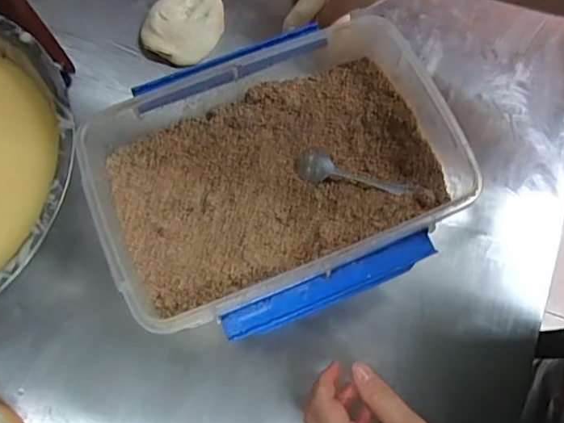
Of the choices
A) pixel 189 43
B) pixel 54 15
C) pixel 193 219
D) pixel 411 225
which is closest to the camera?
pixel 411 225

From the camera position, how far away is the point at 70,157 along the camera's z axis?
1.472 ft

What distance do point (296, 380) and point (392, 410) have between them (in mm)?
138

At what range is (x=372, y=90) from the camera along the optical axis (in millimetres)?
512

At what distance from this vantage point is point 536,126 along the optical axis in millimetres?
556

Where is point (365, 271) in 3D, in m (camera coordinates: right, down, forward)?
(0.069, 0.050, 0.433)

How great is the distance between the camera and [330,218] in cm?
47.4

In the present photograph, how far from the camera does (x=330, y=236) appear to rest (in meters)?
0.449

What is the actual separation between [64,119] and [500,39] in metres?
0.460

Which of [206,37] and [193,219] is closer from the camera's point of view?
[193,219]

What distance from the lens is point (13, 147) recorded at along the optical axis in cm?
48.6

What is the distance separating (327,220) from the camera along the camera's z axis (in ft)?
1.548

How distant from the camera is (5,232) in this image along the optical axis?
1.514 ft

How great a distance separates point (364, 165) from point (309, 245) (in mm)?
105

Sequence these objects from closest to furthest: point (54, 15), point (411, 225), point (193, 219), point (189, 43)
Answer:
1. point (411, 225)
2. point (193, 219)
3. point (189, 43)
4. point (54, 15)

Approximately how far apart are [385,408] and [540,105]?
383mm

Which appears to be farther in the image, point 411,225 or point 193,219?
point 193,219

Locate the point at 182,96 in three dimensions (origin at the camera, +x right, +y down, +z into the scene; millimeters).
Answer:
(-89, -102, 477)

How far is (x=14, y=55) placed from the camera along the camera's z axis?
1.692ft

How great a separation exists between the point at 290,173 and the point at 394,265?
0.136 meters

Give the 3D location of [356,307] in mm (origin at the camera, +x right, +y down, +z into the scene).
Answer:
(70, 90, 491)

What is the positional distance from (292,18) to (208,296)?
294mm

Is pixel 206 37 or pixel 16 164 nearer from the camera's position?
pixel 16 164
